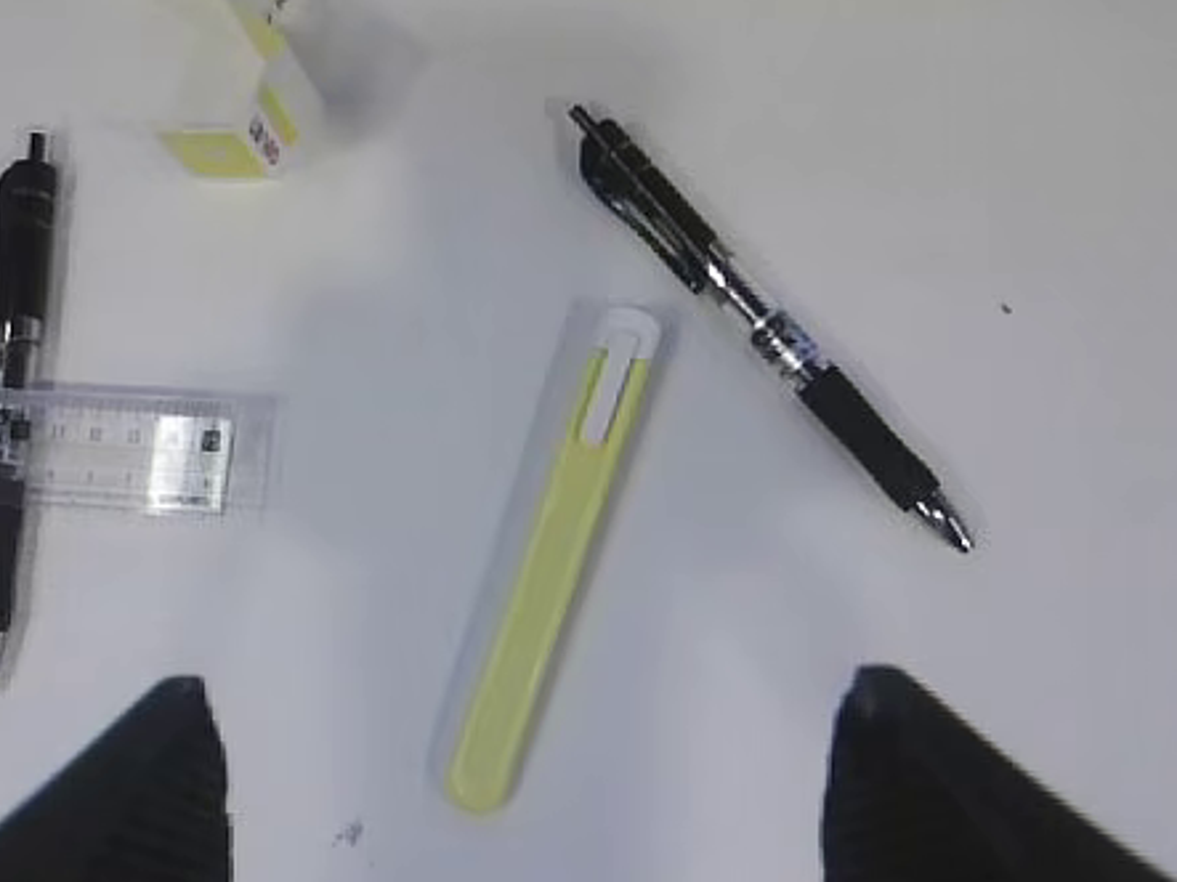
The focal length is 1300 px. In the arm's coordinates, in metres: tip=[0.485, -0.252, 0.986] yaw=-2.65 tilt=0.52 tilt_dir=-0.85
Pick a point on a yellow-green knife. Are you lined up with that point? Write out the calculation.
Yellow-green knife: at (551, 551)
Spot straight below the gripper: (603, 601)
Offset right in the picture: about -0.012 m
Offset up in the picture: about 0.013 m
Picture right, in the arm's axes = (cos(yaw), sin(yaw)) = (cos(-2.65), sin(-2.65)) = (-0.882, -0.472)
Picture up, in the arm's axes = (-sin(yaw), cos(yaw)) = (0.472, -0.882)
Move = offset right * picture right + offset up * picture up = -0.012 * (-0.882, -0.472) + 0.013 * (0.472, -0.882) = (0.017, -0.006) m
New position = tip + move = (0.485, -0.252) + (0.017, -0.006) = (0.502, -0.258) m
Length of the move = sqrt(0.017^2 + (-0.006)^2) = 0.018 m
Lined up (within 0.02 m)? 0.018 < 0.02, so yes
